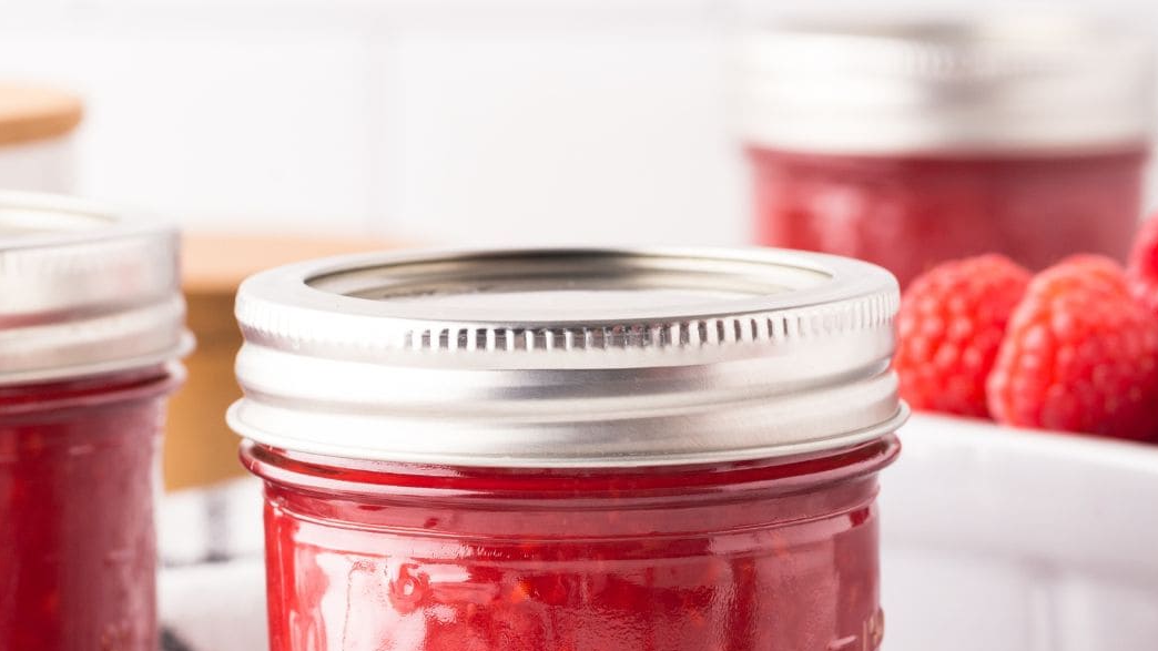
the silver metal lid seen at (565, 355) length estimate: 2.7 inches
